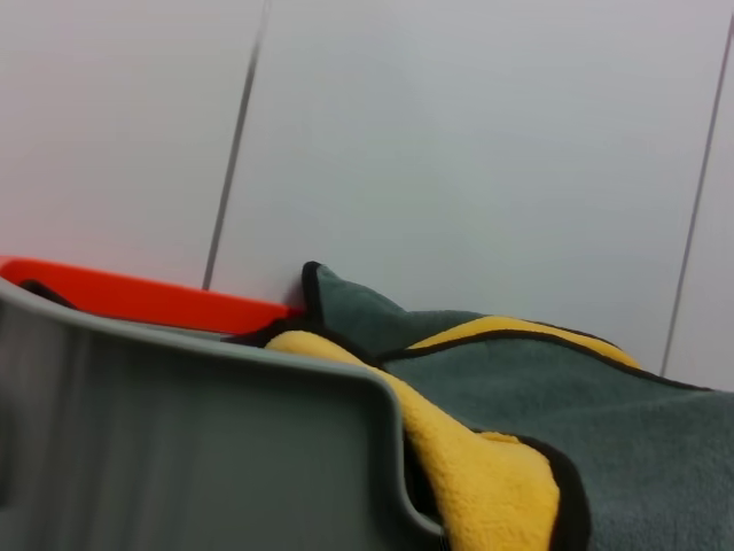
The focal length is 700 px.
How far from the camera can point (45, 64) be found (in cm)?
36.6

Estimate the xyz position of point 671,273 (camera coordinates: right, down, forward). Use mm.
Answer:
(270, -4, 610)

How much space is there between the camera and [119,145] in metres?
0.385

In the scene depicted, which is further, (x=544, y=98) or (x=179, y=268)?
(x=544, y=98)

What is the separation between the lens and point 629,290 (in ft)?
1.924

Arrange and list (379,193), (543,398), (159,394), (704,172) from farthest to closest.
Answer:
(704,172), (379,193), (543,398), (159,394)

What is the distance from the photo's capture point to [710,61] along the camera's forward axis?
61.5 centimetres

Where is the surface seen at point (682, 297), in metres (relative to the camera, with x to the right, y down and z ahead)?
(0.284, 0.017, 0.619)

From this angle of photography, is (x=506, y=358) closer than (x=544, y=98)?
Yes

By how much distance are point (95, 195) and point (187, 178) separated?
0.051 meters

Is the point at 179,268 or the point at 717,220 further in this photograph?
the point at 717,220

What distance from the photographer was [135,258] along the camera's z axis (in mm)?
392

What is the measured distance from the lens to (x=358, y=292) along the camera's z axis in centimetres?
42.5

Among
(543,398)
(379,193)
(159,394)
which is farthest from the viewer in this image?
(379,193)

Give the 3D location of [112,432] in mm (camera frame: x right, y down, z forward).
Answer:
(-55, 34, 157)

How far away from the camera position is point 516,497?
0.601 ft

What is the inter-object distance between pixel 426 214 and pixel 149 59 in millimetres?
203

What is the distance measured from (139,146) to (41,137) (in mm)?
49

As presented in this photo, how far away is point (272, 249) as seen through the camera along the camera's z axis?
1.415 ft

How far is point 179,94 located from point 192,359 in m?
0.280

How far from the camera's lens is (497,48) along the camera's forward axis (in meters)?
0.505

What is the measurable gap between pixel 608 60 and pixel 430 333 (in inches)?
11.13

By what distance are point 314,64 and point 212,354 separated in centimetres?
32.2
